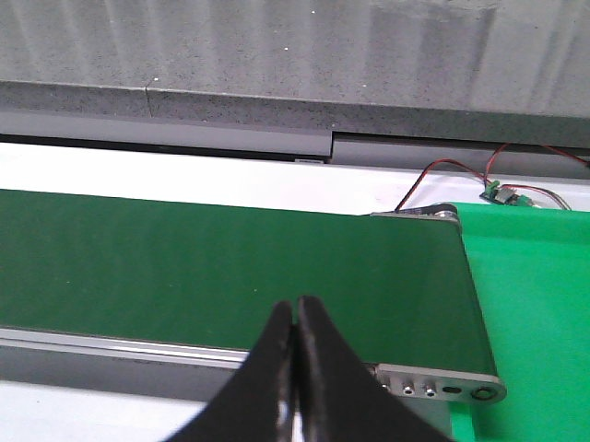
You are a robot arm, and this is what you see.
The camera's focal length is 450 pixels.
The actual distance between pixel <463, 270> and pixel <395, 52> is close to 39.8cm.
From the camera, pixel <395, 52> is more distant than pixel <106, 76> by 8.7cm.
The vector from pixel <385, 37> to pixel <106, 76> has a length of 40.7cm.
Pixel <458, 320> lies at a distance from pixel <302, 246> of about 13.1cm.
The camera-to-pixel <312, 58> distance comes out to 62.3cm.
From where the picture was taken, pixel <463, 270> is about 35.8cm away.
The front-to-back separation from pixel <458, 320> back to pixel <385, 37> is 37.7cm.
